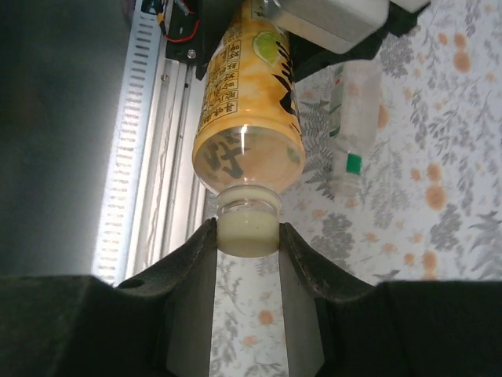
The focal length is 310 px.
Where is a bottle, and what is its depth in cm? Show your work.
Position in the image: (248, 156)
Endpoints: (201, 119), (300, 137)
Apparent size = sqrt((300 - 201)**2 + (137 - 119)**2) = 101 px
Physical size ~ 5.4 cm
Depth = focal length * physical size / apparent size = 310 * 5.4 / 101 = 16.6 cm
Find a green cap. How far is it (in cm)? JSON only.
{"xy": [354, 161], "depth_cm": 42.7}
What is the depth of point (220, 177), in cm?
16.0
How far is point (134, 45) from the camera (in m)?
0.422
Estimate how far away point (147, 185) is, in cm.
40.8
